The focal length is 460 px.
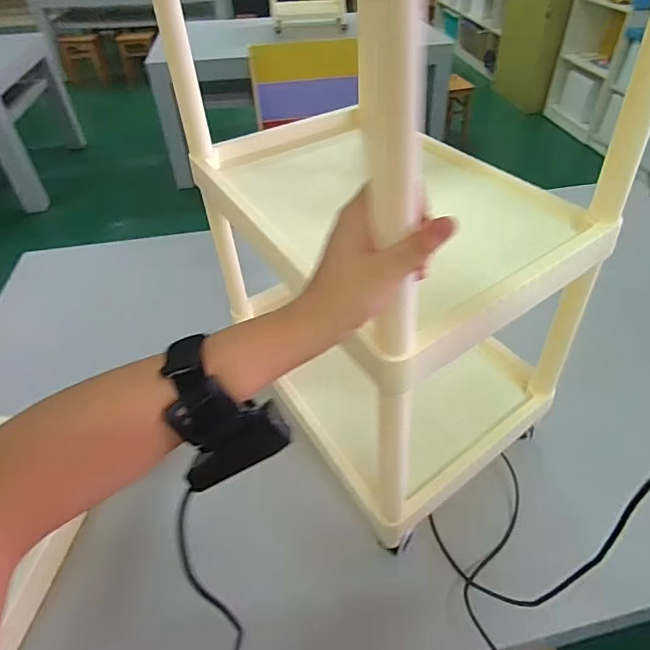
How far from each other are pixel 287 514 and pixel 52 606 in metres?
0.328

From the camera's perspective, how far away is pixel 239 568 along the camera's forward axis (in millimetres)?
636

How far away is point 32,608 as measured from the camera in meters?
0.674

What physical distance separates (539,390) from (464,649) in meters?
0.342

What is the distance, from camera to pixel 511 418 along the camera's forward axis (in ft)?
2.223

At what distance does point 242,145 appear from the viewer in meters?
0.645

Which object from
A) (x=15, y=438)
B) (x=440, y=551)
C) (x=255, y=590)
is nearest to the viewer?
(x=15, y=438)

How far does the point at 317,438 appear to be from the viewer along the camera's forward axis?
0.700m

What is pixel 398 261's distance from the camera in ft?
0.955

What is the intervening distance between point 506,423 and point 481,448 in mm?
52

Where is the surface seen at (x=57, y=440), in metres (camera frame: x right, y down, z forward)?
(-0.144, 0.059, 0.277)

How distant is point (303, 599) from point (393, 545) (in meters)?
0.133

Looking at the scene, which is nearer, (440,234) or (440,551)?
(440,234)

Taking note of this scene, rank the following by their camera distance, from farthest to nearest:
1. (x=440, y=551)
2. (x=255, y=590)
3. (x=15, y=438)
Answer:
(x=440, y=551), (x=255, y=590), (x=15, y=438)

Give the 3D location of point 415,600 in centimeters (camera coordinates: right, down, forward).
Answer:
(12.1, 34.4, 65.4)

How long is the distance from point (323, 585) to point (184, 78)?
2.205 ft

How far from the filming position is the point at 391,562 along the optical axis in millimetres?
674

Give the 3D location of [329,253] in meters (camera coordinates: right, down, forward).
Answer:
(0.004, -0.051, 0.308)

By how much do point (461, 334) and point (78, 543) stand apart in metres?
0.635

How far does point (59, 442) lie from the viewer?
0.909ft

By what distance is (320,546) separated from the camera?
0.666m

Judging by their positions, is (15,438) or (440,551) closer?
(15,438)

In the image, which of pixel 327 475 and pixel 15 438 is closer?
pixel 15 438
